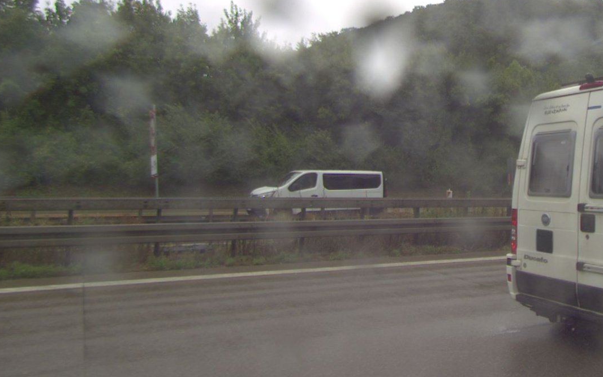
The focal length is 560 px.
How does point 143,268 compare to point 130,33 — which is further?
point 130,33

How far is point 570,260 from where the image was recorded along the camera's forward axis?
3.48m

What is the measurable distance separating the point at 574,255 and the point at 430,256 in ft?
4.24

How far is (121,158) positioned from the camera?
33.1m

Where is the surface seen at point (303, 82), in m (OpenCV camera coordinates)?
(0.23, -7.23, 40.21)

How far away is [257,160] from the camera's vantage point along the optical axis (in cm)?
3551

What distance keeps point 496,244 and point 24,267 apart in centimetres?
751

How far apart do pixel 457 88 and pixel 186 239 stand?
34906 mm

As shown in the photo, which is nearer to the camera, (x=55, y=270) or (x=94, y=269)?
(x=94, y=269)

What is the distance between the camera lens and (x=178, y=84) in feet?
123

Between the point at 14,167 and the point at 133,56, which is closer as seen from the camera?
the point at 14,167

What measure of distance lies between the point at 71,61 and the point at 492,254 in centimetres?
3461

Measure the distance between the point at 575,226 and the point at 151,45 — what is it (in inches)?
1462

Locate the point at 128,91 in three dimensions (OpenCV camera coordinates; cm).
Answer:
(-1019, -562, 3584)

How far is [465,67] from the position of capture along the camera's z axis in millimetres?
42987

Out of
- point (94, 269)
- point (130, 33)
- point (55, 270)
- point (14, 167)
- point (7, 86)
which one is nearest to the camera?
point (94, 269)

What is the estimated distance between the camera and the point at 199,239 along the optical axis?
419 inches

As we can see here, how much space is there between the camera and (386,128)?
4378cm

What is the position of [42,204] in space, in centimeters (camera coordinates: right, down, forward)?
(-440, 26, 1057)

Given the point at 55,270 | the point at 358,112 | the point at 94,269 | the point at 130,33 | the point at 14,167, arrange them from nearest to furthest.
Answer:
the point at 94,269 → the point at 55,270 → the point at 14,167 → the point at 130,33 → the point at 358,112

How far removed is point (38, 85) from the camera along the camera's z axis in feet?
117

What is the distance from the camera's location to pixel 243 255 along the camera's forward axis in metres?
10.1

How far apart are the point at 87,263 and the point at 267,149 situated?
1078 inches
